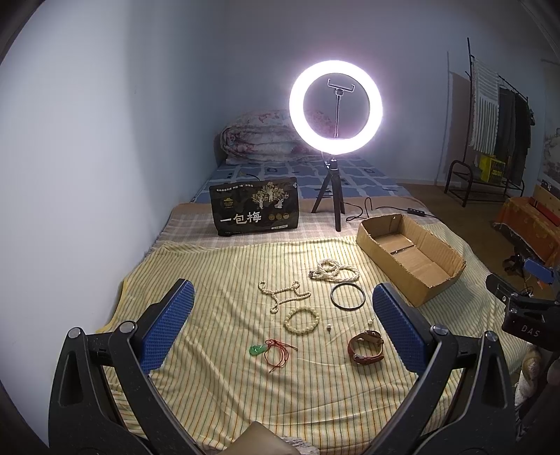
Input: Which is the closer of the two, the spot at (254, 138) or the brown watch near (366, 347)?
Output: The closer one is the brown watch near (366, 347).
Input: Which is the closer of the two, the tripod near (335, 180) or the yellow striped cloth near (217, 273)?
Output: The closer one is the yellow striped cloth.
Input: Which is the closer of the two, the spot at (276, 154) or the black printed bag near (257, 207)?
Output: The closer one is the black printed bag near (257, 207).
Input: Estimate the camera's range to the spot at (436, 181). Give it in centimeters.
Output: 195.0 centimeters from the camera.
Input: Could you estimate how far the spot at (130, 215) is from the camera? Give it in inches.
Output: It's roughly 17.8 inches from the lens.
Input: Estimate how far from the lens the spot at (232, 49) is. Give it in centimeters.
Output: Depth: 127.2 centimeters.
